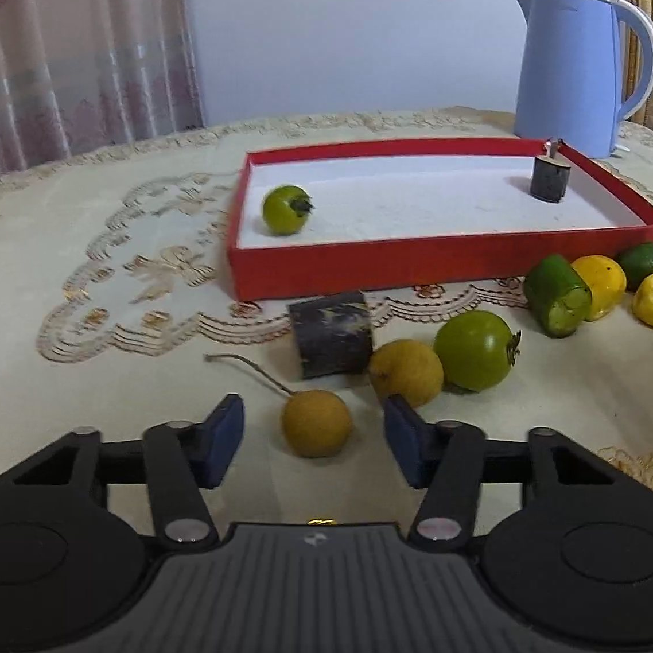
Can you estimate how wide the small tan fruit at (315, 423) actually is? Tell me briefly.
Answer: Roughly 2.6 cm.
Can you tell me which is farther away, the small tan fruit at (315, 423) or the red box at (432, 264)? Tell me briefly.
Answer: That's the red box.
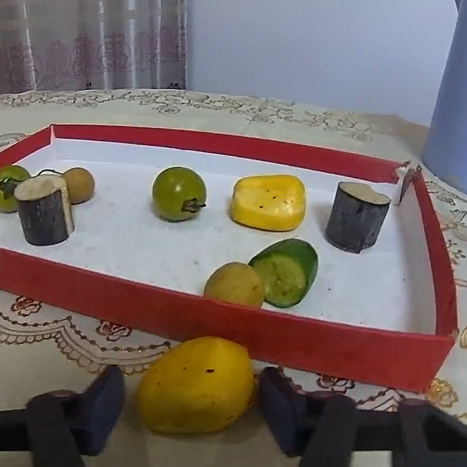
Can you estimate how wide the yellow chunk at (267, 202) actually is? Tell me briefly.
Answer: Roughly 4.9 cm.
Can you tell me which is farther away, the yellow fruit at (195, 386) or the yellow chunk at (267, 202)? Tell me briefly.
Answer: That's the yellow chunk.
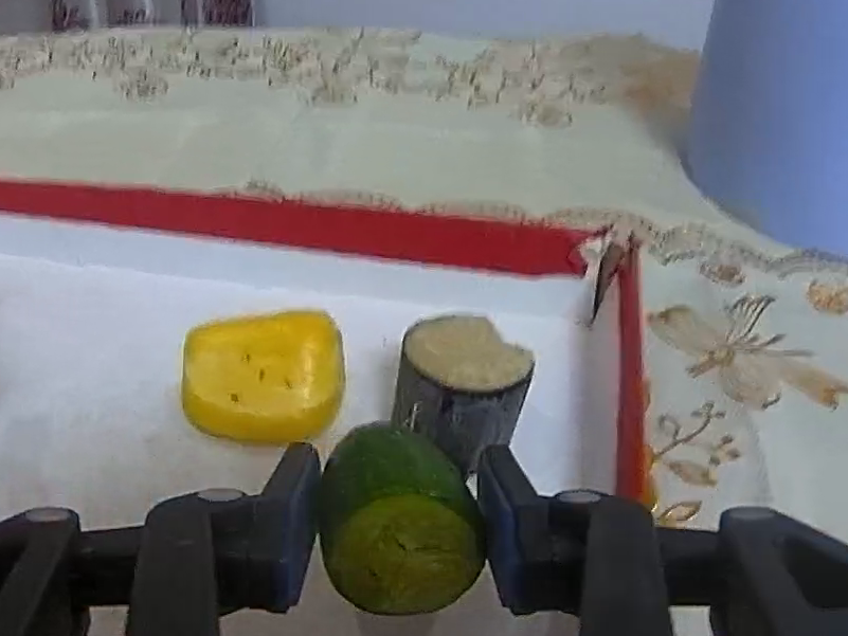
Can you estimate how wide the yellow fruit chunk at (265, 379) actually is? Tell me briefly.
Answer: Roughly 4.8 cm.
